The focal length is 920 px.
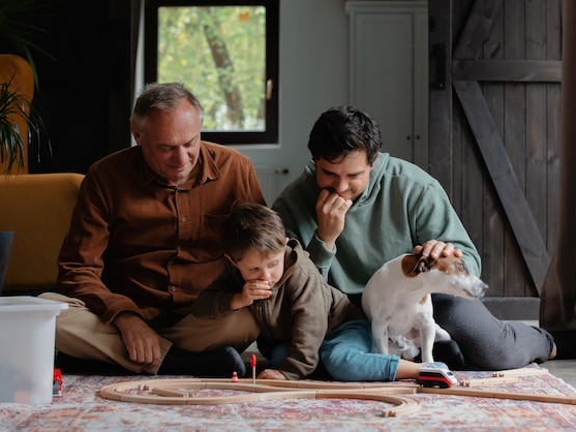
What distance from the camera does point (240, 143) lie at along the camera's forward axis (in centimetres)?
584

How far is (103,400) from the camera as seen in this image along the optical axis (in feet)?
6.77

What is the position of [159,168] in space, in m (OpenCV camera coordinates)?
(-0.36, -0.13, 2.56)

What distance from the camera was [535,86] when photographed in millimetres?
4534

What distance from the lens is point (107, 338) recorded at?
8.09 ft

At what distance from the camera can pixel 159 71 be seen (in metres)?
5.86

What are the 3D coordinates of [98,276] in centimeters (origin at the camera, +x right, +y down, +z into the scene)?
(-54, 17, 260)

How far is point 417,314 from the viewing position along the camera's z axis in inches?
92.8

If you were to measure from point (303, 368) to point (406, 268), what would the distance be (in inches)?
14.3

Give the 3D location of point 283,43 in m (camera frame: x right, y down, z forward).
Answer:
(-0.03, -1.07, 5.70)

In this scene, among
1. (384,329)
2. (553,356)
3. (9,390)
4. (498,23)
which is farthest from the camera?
(498,23)

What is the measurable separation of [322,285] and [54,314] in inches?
29.3

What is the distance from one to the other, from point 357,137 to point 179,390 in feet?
2.58

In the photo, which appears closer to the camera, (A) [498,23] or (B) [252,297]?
(B) [252,297]

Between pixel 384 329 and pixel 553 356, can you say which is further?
pixel 553 356

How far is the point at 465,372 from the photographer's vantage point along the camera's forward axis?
99.3 inches

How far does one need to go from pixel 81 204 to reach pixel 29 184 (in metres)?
0.72

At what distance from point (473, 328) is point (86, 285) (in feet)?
3.52

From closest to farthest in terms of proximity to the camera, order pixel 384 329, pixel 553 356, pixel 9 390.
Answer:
pixel 9 390 → pixel 384 329 → pixel 553 356

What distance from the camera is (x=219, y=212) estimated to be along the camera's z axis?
8.71ft

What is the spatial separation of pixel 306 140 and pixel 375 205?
315 cm

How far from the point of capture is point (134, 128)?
2.59m

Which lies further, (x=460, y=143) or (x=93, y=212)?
(x=460, y=143)
